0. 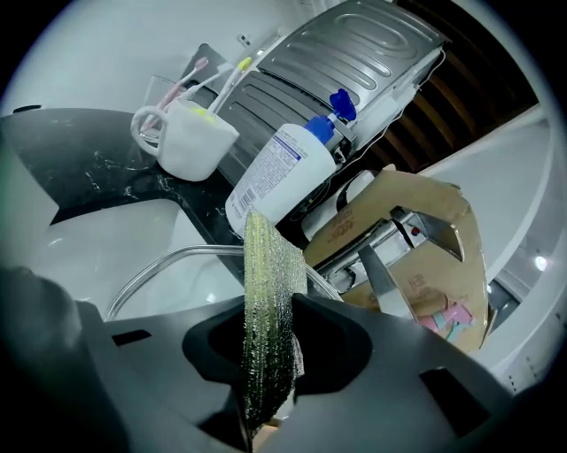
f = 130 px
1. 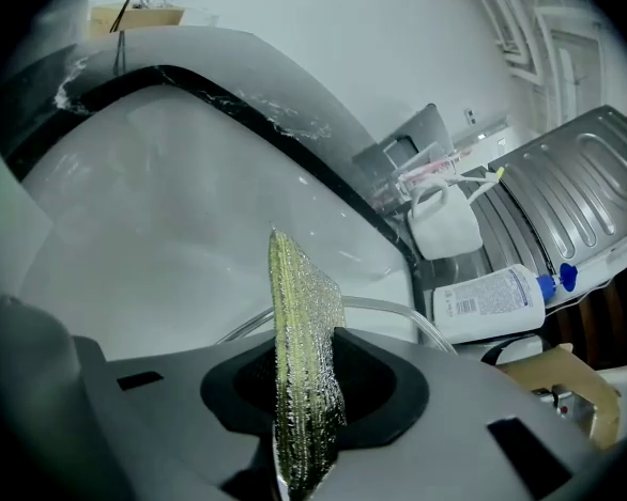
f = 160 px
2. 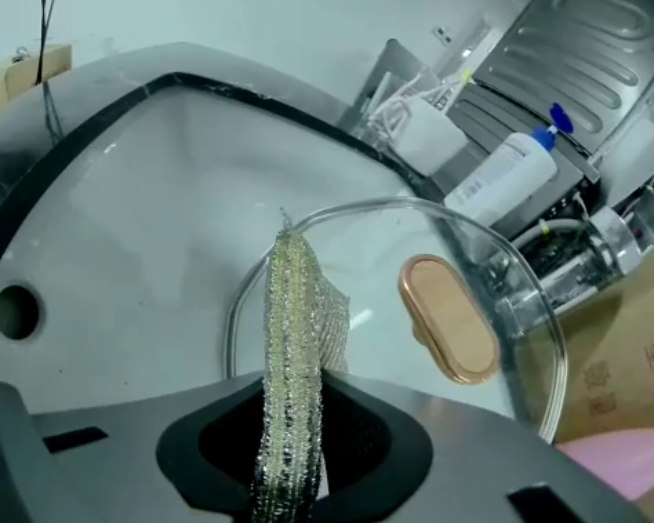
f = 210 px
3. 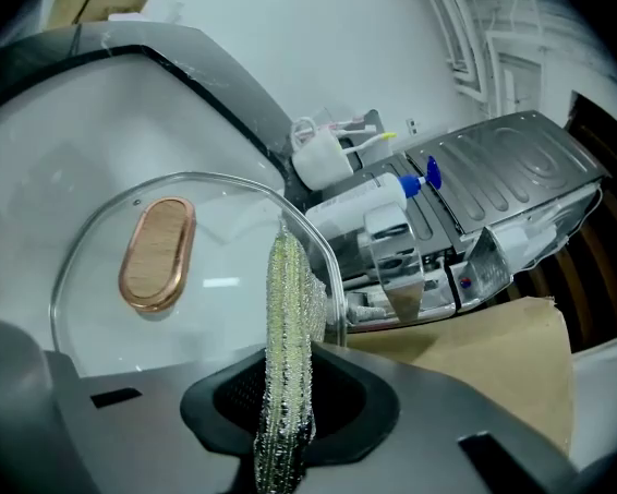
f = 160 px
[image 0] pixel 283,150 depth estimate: 4.9 inches.
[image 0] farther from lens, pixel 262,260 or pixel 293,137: Pixel 293,137.
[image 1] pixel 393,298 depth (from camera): 7.4 inches.
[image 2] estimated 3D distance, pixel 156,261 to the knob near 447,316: 8.1 inches.
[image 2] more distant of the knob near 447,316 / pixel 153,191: Pixel 153,191.
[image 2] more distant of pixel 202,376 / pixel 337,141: Pixel 337,141.
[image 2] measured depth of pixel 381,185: 11.0 inches.
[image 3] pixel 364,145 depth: 13.3 inches.
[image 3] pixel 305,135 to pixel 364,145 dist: 5.9 inches.
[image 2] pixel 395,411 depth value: 2.5 inches.
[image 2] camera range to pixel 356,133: 10.0 inches.
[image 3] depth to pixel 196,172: 7.3 inches.
